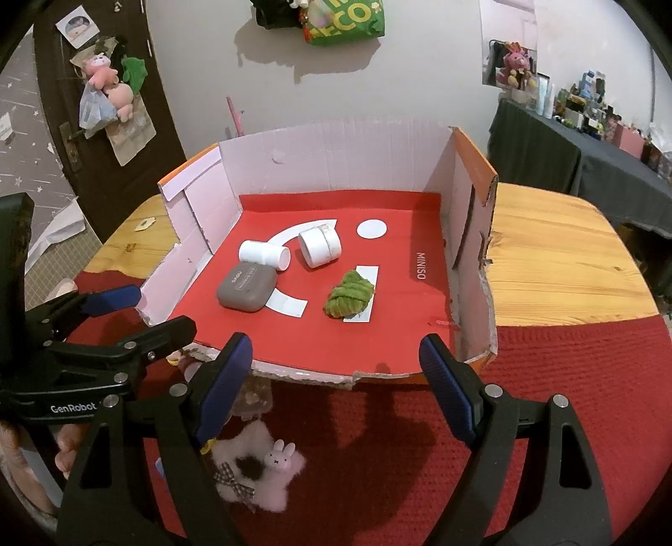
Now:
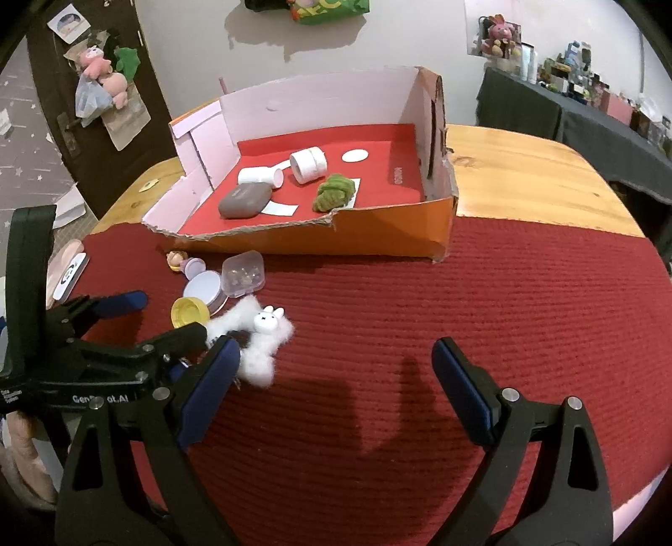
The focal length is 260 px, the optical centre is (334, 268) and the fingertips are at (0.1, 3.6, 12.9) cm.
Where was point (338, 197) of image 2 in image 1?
[356, 307]
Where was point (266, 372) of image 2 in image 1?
[278, 503]
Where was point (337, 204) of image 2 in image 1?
[353, 313]
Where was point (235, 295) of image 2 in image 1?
[241, 417]
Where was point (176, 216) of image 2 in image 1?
[169, 293]
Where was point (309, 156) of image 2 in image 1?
[320, 236]
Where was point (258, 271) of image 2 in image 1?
[266, 395]
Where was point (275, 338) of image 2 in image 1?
[287, 475]
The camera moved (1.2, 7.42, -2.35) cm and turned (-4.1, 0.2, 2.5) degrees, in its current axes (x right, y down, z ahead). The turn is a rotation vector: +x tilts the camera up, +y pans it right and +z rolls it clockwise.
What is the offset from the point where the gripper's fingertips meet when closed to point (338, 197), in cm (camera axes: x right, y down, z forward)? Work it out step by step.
Match in image 1: (356, 307)
Lens distortion: small
Without the rotation = (356, 307) rotated by (4.1, -0.2, -2.5) degrees = (356, 287)
Shift in y = 287 - 197 = 90 px
Pixels from centre = 287 - 268 = 19 px
Depth = (focal length × move down - pixels from centre × move ahead) / shift = (260 × 7.42 - 19 × (-2.35)) / 90 = (1929.2 - (-44.65)) / 90 = 1973.85 / 90 = 21.9 cm
Right of the camera = (x - centre x) × depth / focal length = (338 - 334) × 21.9 / 260 = 0.3 cm
Down from the camera = (y - centre y) × depth / focal length = (197 - 268) × 21.9 / 260 = -6.0 cm
Offset = (right, down, depth) - fingertips = (0.3, -6.0, 21.9) - (0.1, 3.6, 12.9) = (0.2, -9.6, 9.0) cm
Would the fingertips close on that exact spot? no
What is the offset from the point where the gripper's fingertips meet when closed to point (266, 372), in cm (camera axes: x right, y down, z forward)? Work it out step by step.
Match in image 1: (278, 503)
Lens distortion: too large to triangulate
Depth ≈ 13.5 cm
Right of the camera ≈ -3.8 cm
Down from the camera ≈ 5.9 cm
Offset = (right, down, depth) - fingertips = (-3.8, 5.9, 13.5) - (0.1, 3.6, 12.9) = (-3.9, 2.3, 0.6) cm
Would the fingertips close on that exact spot? no
